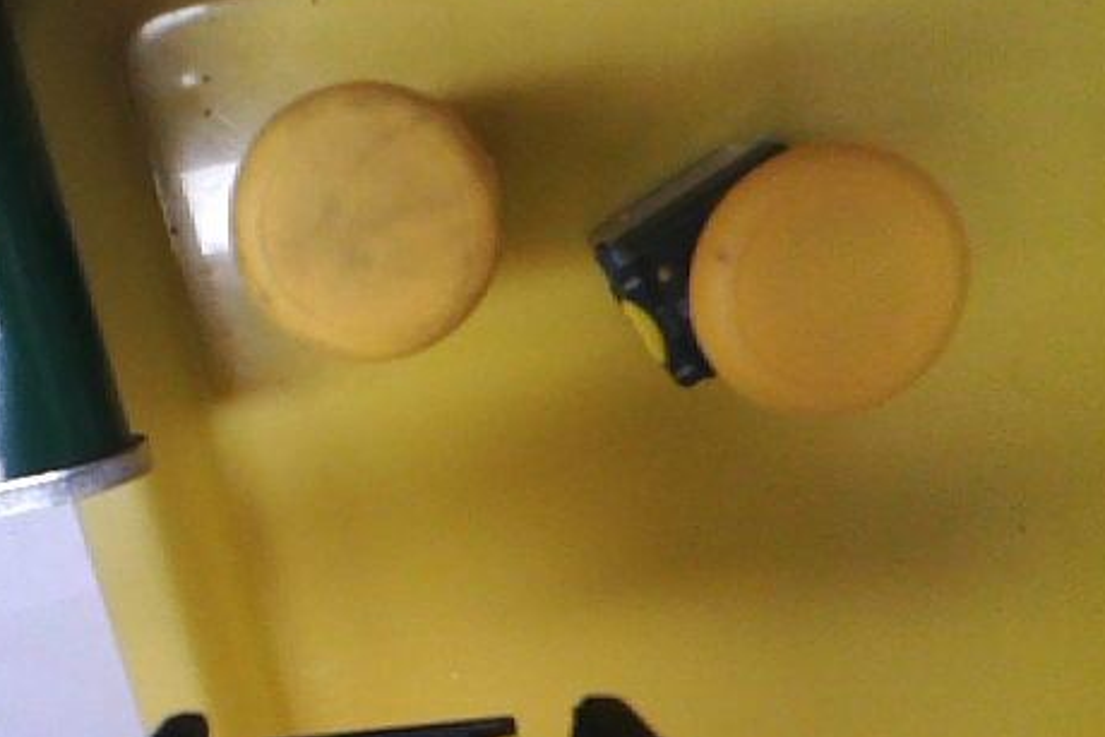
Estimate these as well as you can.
distance the yellow tray near (880, 615) to the yellow button near (832, 260) - 12 centimeters
the yellow button near (832, 260) width - 4 centimeters
nearer the camera, the yellow button near (832, 260) or the yellow tray near (880, 615) - the yellow button
